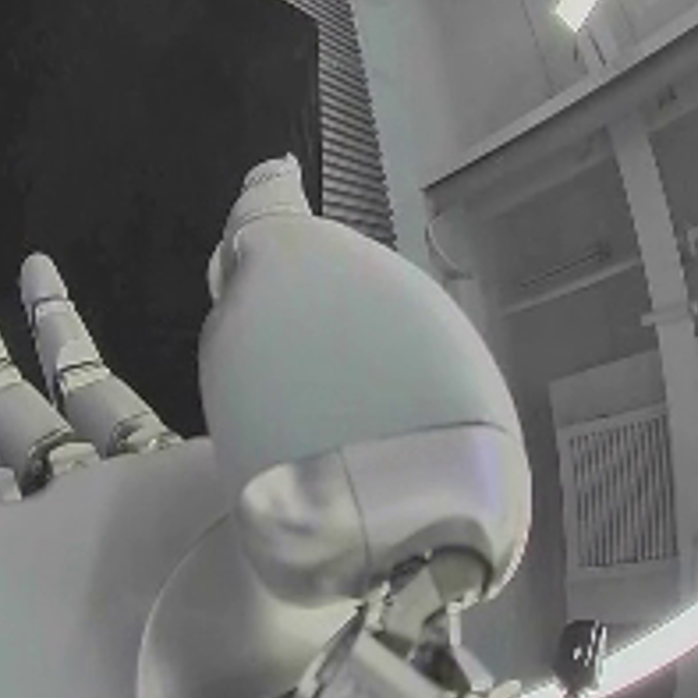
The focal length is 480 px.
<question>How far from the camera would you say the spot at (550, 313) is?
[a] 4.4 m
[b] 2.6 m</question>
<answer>[b]</answer>
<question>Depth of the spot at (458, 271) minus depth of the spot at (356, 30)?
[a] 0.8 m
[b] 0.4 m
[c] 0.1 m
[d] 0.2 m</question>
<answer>[b]</answer>
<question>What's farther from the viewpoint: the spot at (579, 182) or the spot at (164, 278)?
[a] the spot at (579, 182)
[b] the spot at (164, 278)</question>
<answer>[a]</answer>
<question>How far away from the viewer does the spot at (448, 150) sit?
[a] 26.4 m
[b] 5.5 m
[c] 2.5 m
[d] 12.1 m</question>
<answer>[c]</answer>
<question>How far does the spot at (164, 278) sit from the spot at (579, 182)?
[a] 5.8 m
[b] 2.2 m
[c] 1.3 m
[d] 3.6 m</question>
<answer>[b]</answer>
